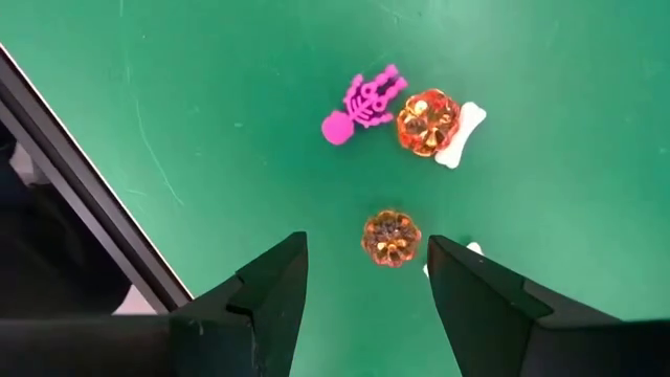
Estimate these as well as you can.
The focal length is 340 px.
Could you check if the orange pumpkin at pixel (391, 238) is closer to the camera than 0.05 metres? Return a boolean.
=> False
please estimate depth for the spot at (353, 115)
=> 0.113 metres.
